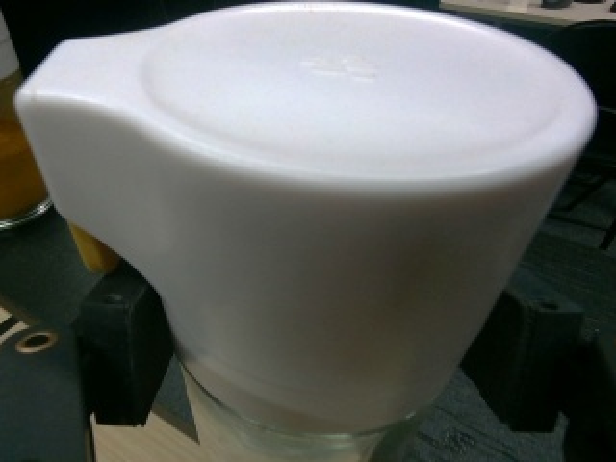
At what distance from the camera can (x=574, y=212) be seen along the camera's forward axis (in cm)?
169.2

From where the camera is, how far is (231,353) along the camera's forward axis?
0.066 m

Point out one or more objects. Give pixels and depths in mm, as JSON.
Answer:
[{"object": "held jar", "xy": [314, 210], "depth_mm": 44}]

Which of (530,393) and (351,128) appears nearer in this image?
(351,128)

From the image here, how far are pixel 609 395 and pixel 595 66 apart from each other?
4.712ft

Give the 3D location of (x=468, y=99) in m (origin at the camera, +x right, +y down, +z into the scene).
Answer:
(0.021, -0.018, 0.058)

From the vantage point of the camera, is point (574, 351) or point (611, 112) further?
point (611, 112)

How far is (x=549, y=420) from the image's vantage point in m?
0.078

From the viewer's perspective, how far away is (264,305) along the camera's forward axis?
55mm

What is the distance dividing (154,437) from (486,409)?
0.886ft

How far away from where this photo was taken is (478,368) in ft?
0.285

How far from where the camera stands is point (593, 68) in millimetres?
1212

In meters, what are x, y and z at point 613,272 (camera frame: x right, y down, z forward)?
(0.157, 0.021, 0.231)

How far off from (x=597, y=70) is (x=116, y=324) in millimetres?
1484

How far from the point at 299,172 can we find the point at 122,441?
0.359 meters

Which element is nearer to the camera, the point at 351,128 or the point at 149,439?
the point at 351,128

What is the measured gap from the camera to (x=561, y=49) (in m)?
1.159

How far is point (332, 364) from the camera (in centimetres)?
6.2
